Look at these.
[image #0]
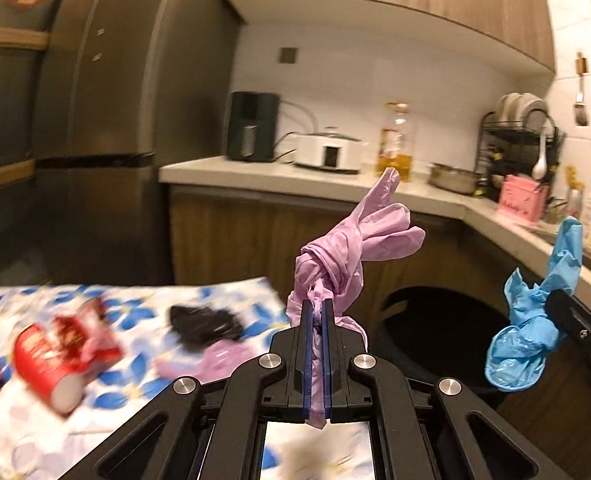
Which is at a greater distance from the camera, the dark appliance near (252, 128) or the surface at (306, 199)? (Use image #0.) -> the dark appliance near (252, 128)
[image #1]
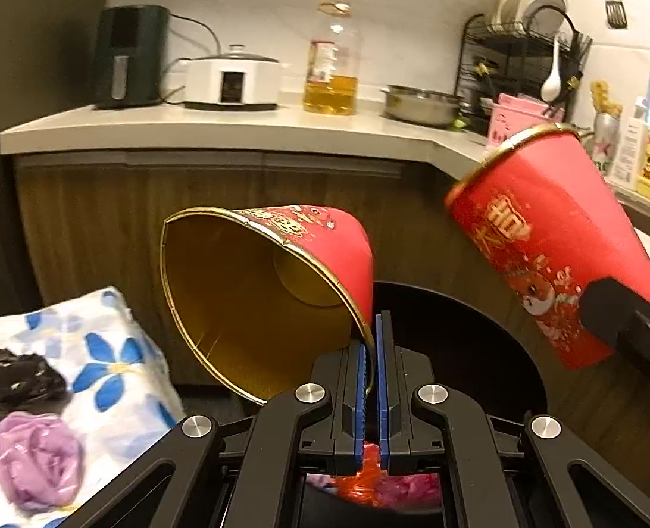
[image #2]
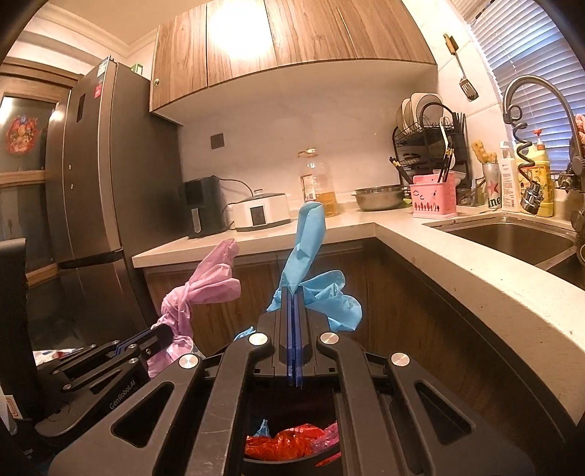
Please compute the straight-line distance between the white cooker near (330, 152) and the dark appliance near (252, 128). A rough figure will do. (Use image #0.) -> 13 in
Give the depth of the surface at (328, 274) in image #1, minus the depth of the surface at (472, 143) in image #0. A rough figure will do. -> -42 in
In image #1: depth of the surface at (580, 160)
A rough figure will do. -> 4 in
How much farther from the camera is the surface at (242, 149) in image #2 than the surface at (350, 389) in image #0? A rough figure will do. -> 46 in
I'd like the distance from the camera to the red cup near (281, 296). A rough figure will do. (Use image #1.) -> 7 in
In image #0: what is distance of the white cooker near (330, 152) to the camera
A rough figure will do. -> 38 in
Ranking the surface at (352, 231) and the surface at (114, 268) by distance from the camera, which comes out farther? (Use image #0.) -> the surface at (114, 268)
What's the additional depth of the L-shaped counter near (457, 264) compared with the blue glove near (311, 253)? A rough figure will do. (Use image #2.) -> 4 in
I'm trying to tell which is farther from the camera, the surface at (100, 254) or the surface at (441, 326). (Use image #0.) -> the surface at (100, 254)
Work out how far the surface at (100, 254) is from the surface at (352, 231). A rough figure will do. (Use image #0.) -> 39 in
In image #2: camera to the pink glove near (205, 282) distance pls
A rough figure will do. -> 7 in
